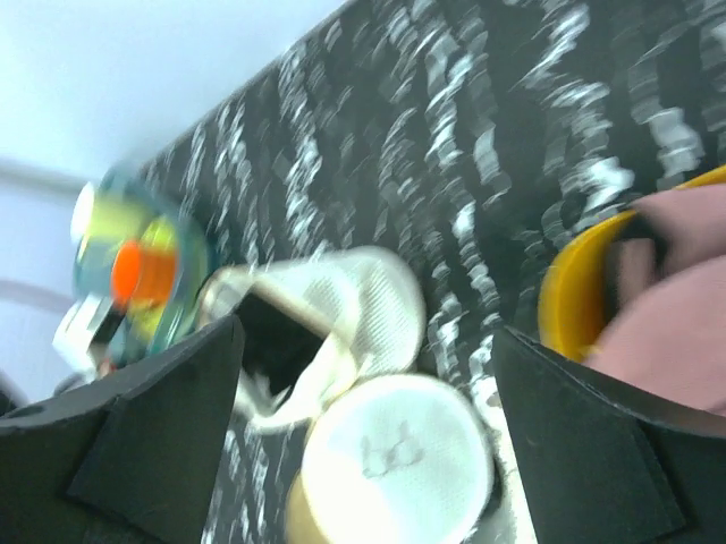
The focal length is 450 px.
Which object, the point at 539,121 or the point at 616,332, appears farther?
the point at 539,121

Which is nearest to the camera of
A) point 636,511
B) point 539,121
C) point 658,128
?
point 636,511

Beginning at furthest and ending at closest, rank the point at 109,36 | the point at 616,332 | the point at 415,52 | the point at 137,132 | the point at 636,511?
the point at 137,132, the point at 109,36, the point at 415,52, the point at 616,332, the point at 636,511

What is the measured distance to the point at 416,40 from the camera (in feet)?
1.598

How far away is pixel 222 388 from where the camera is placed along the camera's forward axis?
125 millimetres

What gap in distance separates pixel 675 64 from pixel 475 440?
1.106 ft

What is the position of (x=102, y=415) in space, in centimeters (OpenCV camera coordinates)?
(-4.4, 2.3, 7.3)

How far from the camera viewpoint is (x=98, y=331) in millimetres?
384

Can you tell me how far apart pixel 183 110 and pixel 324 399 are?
0.573 meters

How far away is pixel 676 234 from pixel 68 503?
260 mm

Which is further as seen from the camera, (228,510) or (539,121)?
(228,510)

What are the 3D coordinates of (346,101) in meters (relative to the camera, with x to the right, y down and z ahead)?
(-0.026, -0.215, 0.542)

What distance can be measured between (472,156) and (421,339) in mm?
185

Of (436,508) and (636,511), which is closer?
(636,511)

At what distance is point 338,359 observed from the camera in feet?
1.342

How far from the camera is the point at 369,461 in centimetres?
39.1

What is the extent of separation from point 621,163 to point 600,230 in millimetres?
140

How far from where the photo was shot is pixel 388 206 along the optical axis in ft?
1.589

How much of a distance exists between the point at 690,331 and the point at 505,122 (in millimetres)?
263

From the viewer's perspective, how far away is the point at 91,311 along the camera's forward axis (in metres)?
0.382

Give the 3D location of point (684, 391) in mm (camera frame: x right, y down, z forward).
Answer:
(157, 57, 217)

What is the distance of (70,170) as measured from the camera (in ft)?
2.790

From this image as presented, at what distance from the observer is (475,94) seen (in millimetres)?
434
